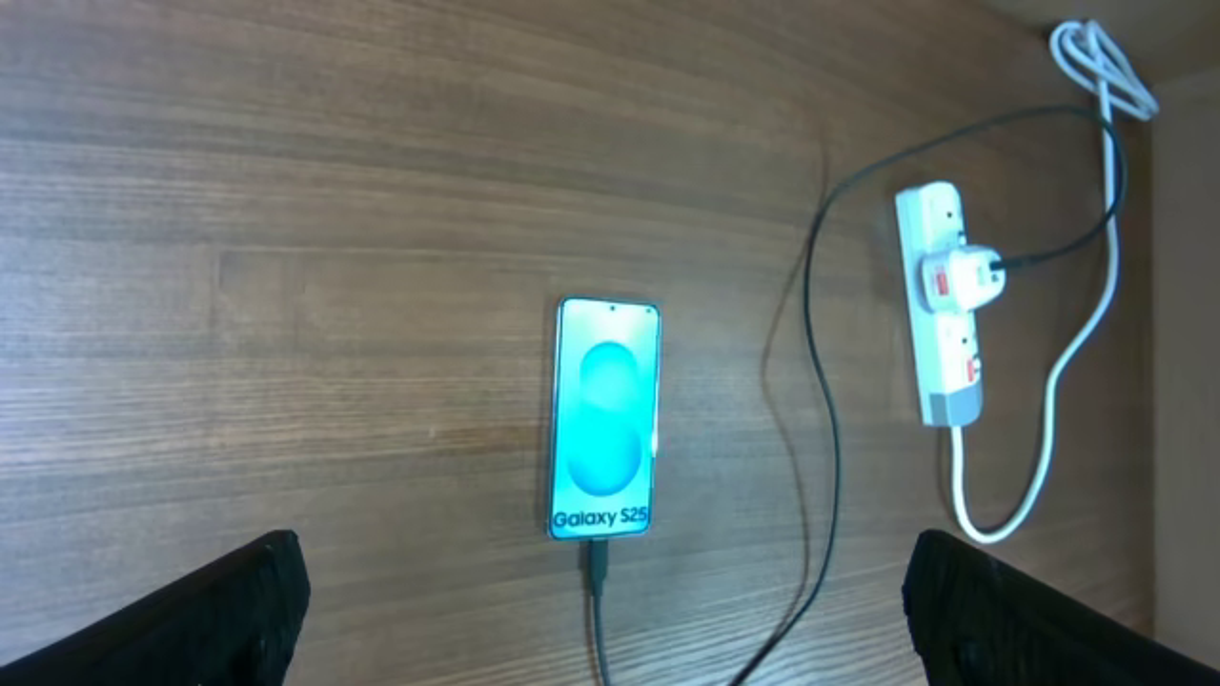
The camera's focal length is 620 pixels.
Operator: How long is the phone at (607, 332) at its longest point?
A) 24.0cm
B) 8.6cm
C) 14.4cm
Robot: C
